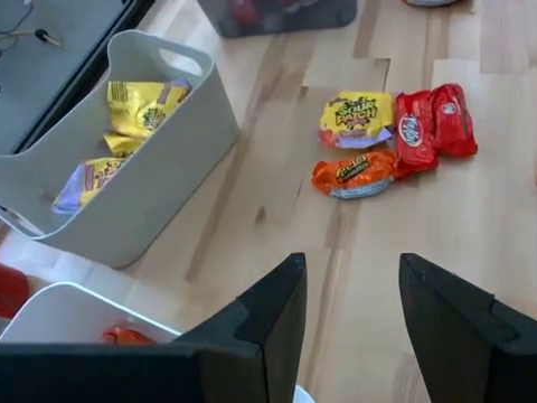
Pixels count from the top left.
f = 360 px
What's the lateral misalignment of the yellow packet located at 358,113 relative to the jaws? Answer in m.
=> right: 0.023 m
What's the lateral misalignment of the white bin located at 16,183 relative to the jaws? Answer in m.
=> left: 0.280 m
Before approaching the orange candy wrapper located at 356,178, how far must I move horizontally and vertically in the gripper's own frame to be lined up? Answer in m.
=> right: 0.018 m, down: 0.025 m
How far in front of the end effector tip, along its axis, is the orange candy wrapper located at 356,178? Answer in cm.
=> 18.7 cm
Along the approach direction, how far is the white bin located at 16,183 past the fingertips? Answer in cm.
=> 20.6 cm
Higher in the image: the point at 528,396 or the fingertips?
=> the fingertips
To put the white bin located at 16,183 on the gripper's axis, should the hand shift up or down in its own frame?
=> down
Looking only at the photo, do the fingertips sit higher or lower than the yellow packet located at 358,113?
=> lower
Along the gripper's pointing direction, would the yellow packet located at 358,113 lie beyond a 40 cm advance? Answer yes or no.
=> no
